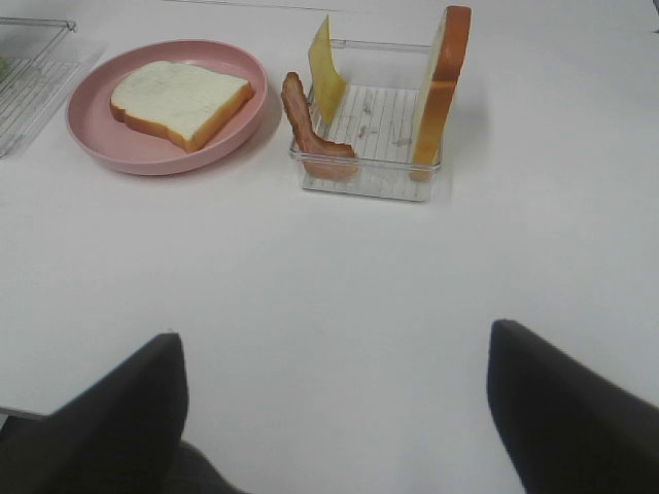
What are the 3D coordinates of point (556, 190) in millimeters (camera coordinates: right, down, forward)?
(206, -34, 472)

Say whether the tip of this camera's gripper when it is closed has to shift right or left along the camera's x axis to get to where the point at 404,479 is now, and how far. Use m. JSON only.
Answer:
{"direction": "right", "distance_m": 0.045}

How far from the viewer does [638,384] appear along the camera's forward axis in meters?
0.355

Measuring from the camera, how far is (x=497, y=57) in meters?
0.613

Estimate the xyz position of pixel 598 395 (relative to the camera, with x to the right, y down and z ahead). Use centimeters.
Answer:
(4.3, 2.7, 8.4)

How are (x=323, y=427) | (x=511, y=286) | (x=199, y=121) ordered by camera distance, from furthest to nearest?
(x=199, y=121)
(x=511, y=286)
(x=323, y=427)

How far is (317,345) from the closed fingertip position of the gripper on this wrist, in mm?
266

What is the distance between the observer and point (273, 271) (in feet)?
1.395

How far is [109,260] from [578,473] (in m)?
0.419

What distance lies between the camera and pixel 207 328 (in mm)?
392

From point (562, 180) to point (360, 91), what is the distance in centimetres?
23.3

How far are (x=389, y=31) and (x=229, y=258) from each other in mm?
388

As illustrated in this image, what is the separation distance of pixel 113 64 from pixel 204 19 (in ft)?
0.540

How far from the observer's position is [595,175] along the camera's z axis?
1.588ft

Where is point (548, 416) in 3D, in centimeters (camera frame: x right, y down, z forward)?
(3.9, 3.4, 9.3)

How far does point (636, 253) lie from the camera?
16.75 inches

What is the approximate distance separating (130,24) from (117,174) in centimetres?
28.6

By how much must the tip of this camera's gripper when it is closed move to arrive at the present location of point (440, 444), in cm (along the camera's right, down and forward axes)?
(7.0, 10.8, 21.3)

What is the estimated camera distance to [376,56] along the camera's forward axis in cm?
55.8

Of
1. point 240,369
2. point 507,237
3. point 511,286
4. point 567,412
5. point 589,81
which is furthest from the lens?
point 589,81

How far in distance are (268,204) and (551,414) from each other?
39.7 cm

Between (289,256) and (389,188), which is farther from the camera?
(389,188)

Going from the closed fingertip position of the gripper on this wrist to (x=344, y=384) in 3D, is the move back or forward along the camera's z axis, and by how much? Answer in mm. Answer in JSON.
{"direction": "forward", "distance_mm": 241}

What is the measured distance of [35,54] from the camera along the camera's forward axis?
2.113ft

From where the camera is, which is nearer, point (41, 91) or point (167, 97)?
point (167, 97)

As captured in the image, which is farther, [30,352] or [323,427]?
[30,352]

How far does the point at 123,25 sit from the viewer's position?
683mm
